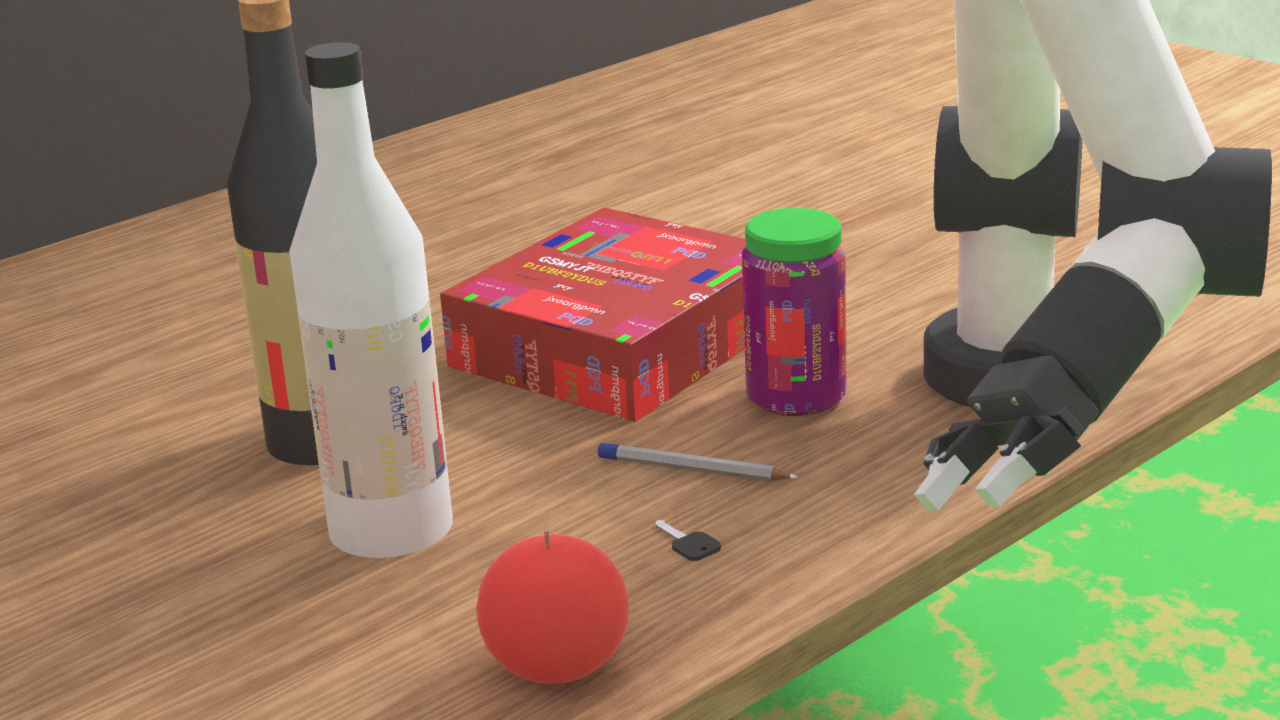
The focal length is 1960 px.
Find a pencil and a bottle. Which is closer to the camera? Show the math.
Pencil: at (692, 462), depth ≈ 124.3 cm
Bottle: at (366, 332), depth ≈ 110.8 cm
Comparison: 110.8 < 124.3
Closer: bottle
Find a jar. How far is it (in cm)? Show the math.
Location: (794, 311)
Edges: (793, 208), (795, 415)
Size in pixels = √((795 - 793)² + (415 - 208)²) = 207 px
Actual size ≈ 13.7 cm
Depth = focal length · actual size / size in pixels = 1960 · 13.7 / 207 = 129.7 cm
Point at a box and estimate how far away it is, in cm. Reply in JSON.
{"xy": [603, 313], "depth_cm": 133.3}
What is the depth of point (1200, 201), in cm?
105.8
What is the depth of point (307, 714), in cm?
103.1
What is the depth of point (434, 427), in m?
1.160
